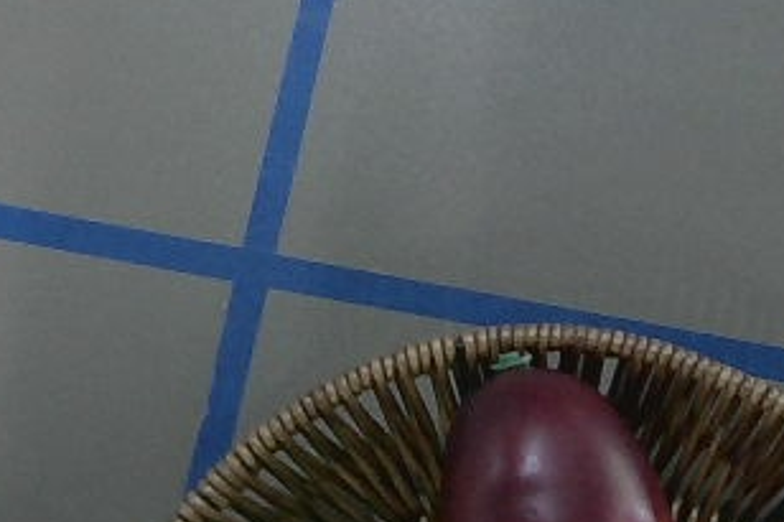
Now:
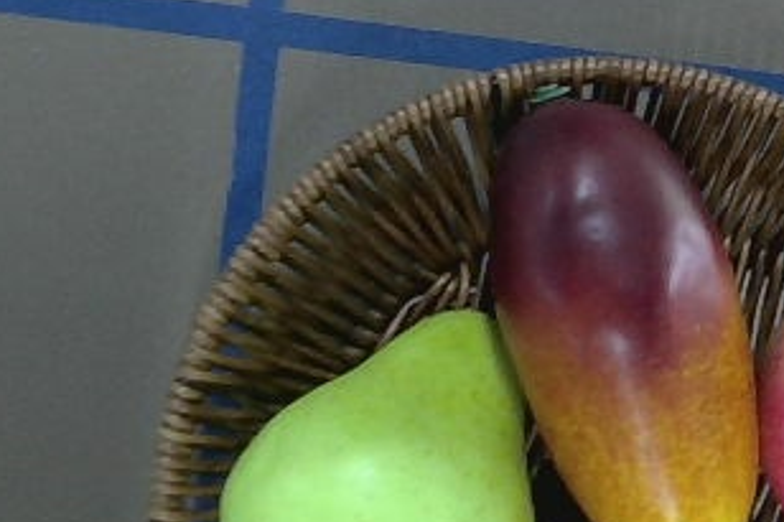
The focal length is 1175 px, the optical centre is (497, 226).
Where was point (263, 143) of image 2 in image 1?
[241, 381]
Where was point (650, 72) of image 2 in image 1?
[614, 344]
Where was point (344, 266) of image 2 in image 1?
[299, 515]
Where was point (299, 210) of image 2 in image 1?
[254, 459]
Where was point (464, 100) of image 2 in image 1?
[428, 360]
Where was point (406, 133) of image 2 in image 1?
[368, 389]
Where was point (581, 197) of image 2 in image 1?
[525, 474]
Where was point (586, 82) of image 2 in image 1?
[551, 350]
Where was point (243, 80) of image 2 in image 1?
[228, 318]
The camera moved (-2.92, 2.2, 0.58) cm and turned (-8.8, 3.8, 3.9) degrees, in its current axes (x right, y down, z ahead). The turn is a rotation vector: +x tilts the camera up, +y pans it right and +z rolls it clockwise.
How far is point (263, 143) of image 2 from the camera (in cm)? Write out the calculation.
Match in image 1: (241, 381)
Lens distortion: small
Without the rotation = (241, 381) rotated by (8.8, -3.8, -3.9) degrees = (166, 221)
Disparity in x = 166 - 263 = -97 px
Pixels from centre = 166 - 497 = -331 px
Depth = (focal length · move right - pixels from centre · move ahead) / disparity = (1175 · (-2.92) - (-331) · 0.58) / (-97) = (-3431 - (-191.98)) / (-97) = -3239.02 / (-97) = 33.4 cm
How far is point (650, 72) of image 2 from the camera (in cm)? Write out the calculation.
Match in image 1: (614, 344)
Lens distortion: small
Without the rotation = (614, 344) rotated by (8.8, -3.8, -3.9) degrees = (537, 158)
Disparity in x = 537 - 650 = -113 px
Pixels from centre = 537 - 497 = 40 px
Depth = (focal length · move right - pixels from centre · move ahead) / disparity = (1175 · (-2.92) - 40 · 0.58) / (-113) = (-3431 - 23.2) / (-113) = -3454.2 / (-113) = 30.6 cm
